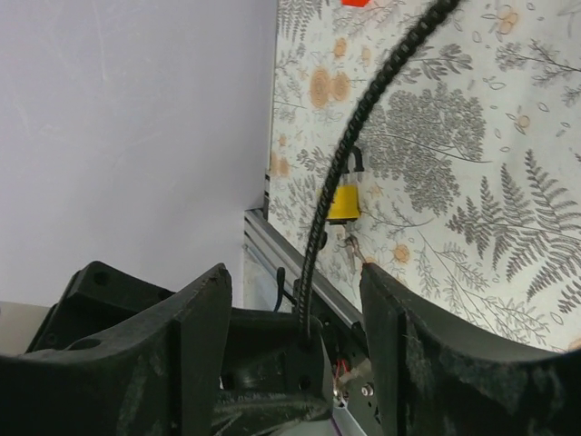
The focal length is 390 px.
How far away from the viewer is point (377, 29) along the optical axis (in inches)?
14.09

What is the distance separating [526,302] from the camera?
0.27 metres

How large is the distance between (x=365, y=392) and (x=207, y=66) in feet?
1.64

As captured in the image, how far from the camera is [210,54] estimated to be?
0.59 metres

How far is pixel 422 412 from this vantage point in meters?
0.08

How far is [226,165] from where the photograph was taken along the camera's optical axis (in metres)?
0.68

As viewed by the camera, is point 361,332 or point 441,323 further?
point 361,332

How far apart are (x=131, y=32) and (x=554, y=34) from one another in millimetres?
498

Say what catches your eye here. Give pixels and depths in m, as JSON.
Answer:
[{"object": "floral table", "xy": [544, 228], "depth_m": 0.248}]

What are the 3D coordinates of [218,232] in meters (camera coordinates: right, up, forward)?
(-0.132, -0.028, 0.725)

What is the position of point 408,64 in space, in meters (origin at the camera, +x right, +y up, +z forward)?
(0.100, 0.130, 0.330)

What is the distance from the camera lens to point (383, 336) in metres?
0.11

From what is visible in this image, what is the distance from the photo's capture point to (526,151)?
25.1 centimetres

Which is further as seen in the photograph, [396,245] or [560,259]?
[396,245]

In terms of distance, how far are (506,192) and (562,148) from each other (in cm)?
4.6

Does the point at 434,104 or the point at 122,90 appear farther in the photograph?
the point at 122,90

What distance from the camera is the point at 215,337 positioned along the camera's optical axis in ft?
0.40

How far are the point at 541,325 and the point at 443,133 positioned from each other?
0.15m
